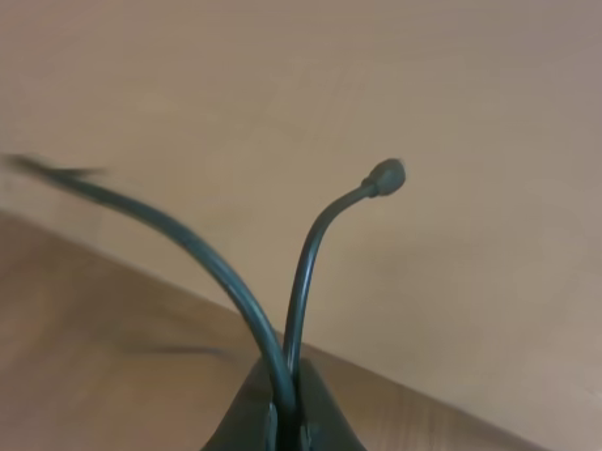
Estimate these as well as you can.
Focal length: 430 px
<question>From where this photo was taken, how far away is the point at (x=420, y=154)? Tell me briefly.</question>
<answer>Roughly 28.8 centimetres.</answer>
<question>From where this photo was taken, how far away is the point at (x=562, y=336)? Tell me briefly.</question>
<answer>Roughly 33.8 centimetres.</answer>
<question>From where this photo was taken, how far away is the point at (x=330, y=284)? Tell me briefly.</question>
<answer>Roughly 40.1 centimetres.</answer>
<question>From where this photo was taken, how far away is the point at (x=234, y=322)? Tell me briefly.</question>
<answer>Roughly 50.8 centimetres.</answer>
<question>From where this photo was taken, how far away is the point at (x=344, y=46)? Tell me briefly.</question>
<answer>Roughly 26.2 centimetres.</answer>
<question>From where this photo was taken, how far away is the point at (x=20, y=224)? Tell me briefly.</question>
<answer>Roughly 56.2 centimetres.</answer>
